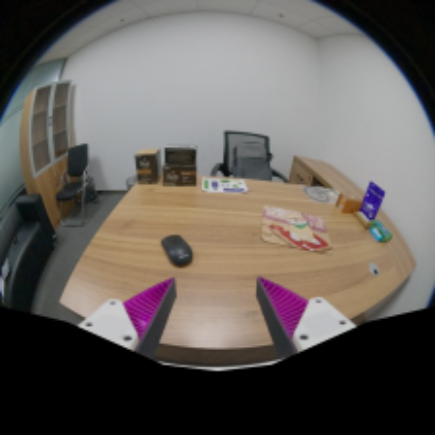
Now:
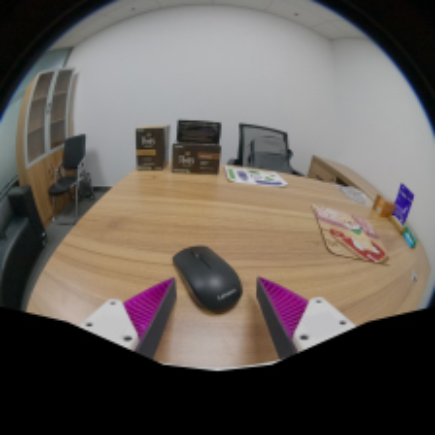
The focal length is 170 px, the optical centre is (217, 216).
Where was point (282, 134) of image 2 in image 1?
[264, 138]
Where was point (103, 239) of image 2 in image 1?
[121, 234]
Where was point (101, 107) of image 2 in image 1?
[101, 118]
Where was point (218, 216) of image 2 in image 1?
[190, 217]
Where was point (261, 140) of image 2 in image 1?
[243, 146]
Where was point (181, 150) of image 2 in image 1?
[168, 170]
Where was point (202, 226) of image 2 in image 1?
[179, 224]
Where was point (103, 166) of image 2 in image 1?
[105, 171]
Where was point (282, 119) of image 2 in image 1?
[266, 122]
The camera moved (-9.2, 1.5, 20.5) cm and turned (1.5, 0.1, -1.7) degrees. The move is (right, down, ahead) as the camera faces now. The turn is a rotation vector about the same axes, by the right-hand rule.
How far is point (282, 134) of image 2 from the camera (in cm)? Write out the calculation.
Match in image 1: (264, 138)
Lens distortion: too large to triangulate
Estimated depth: about 122.1 cm
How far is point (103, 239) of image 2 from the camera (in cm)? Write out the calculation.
Match in image 1: (121, 234)
Lens distortion: too large to triangulate
Estimated depth: about 24.5 cm
